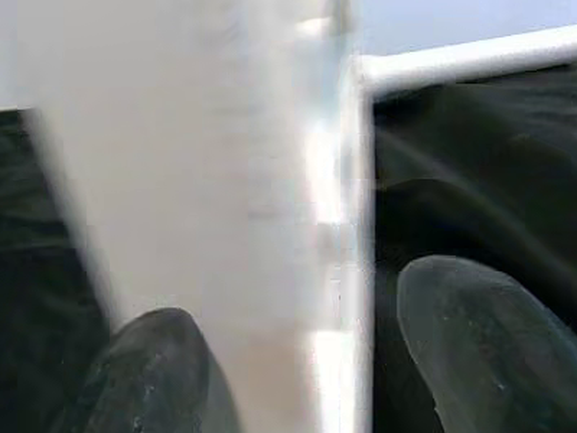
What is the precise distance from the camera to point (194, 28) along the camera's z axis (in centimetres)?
8.2

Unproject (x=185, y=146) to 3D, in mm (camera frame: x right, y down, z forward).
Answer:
(-16, -10, 87)

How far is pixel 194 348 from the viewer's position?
0.09m

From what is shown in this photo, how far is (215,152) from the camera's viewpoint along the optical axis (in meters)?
0.09

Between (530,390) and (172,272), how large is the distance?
5.6 cm

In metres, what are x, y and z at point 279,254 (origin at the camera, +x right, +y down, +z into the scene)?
(-0.002, 0.006, 0.095)

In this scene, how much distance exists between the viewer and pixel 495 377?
0.225ft

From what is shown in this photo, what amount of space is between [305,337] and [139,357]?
3.3 cm

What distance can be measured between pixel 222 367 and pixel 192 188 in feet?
0.11

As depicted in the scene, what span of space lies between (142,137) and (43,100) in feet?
0.06

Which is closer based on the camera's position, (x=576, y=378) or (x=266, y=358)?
(x=576, y=378)

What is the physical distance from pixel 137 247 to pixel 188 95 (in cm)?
2.7

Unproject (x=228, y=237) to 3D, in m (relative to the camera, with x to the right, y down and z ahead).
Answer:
(-0.010, 0.003, 0.093)

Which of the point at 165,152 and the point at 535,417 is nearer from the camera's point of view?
the point at 535,417

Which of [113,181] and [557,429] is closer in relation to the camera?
[557,429]

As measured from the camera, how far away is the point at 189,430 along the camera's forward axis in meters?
0.08

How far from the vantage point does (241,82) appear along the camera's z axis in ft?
0.28

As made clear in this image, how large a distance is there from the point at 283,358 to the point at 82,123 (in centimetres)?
5.1

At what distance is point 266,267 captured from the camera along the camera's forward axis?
9.5cm

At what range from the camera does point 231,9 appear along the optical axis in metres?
0.08

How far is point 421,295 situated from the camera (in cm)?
9.2
